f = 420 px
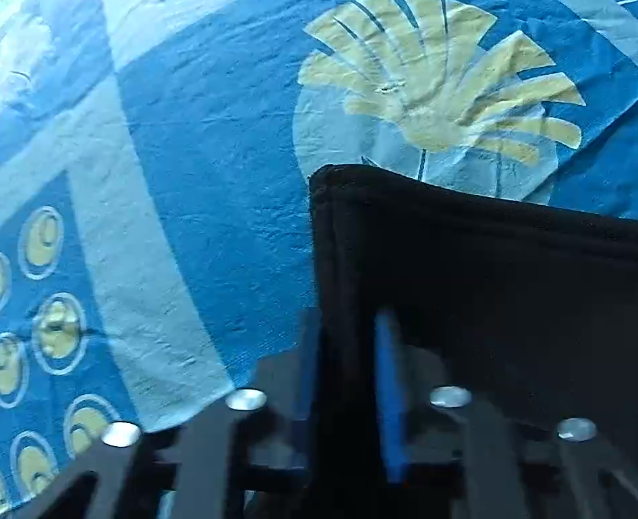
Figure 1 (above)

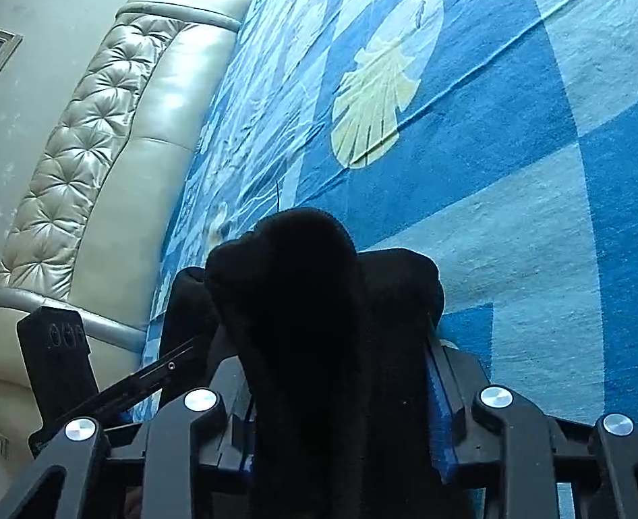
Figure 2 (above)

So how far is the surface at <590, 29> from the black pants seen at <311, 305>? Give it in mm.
135

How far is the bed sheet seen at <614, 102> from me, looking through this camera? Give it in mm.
98

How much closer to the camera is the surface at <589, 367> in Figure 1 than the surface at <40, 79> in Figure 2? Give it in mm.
1267

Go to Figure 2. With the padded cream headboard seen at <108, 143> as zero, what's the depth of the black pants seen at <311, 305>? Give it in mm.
-1156

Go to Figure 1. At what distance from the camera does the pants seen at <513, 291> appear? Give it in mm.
123

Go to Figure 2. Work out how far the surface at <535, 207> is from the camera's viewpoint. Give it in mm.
122

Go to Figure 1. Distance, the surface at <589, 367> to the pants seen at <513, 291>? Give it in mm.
38

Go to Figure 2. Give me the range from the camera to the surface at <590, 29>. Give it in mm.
107

